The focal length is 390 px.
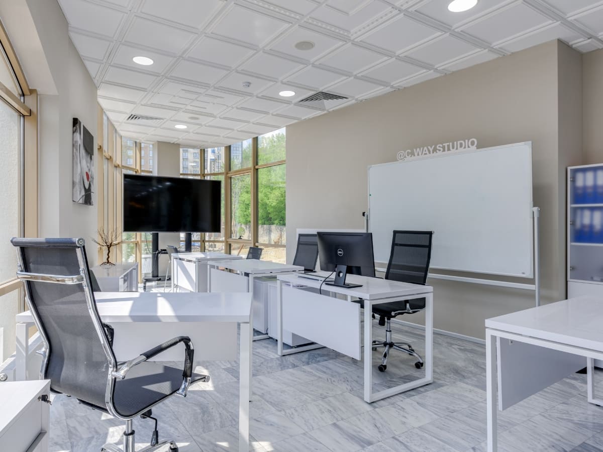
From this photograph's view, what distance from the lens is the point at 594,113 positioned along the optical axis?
12.8ft

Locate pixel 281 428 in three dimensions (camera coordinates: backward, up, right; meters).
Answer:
(-2.44, -1.27, -0.12)

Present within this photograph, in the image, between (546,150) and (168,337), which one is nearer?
(168,337)

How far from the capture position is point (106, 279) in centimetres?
412

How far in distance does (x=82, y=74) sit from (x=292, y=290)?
322 centimetres

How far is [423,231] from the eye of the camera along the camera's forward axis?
3775 millimetres

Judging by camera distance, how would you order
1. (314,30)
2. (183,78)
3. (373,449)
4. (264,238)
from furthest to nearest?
1. (264,238)
2. (183,78)
3. (314,30)
4. (373,449)

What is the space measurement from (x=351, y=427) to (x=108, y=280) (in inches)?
116

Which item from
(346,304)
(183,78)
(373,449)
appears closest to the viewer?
(373,449)

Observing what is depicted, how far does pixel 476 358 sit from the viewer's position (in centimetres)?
376

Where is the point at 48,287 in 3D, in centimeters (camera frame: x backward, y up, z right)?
(-159, -25, -103)

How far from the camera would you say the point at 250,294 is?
2.51 metres

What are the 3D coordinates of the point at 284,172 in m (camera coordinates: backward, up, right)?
(-7.63, 1.06, -0.33)

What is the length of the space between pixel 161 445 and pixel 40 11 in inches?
116

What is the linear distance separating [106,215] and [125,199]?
1.36ft

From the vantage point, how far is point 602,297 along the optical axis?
2510 mm

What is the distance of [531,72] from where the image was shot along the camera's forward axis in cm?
388

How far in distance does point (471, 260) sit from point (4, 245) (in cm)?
415

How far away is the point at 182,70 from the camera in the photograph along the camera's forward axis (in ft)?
14.7

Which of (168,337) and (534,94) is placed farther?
(534,94)

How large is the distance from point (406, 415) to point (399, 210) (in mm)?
2729

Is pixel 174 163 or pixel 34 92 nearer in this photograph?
pixel 34 92

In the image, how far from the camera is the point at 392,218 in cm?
495
